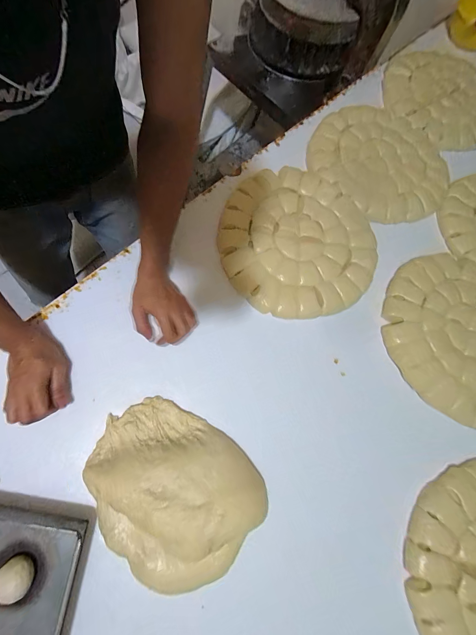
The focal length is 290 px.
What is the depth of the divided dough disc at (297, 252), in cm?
59.4
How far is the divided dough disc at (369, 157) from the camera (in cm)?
65.6
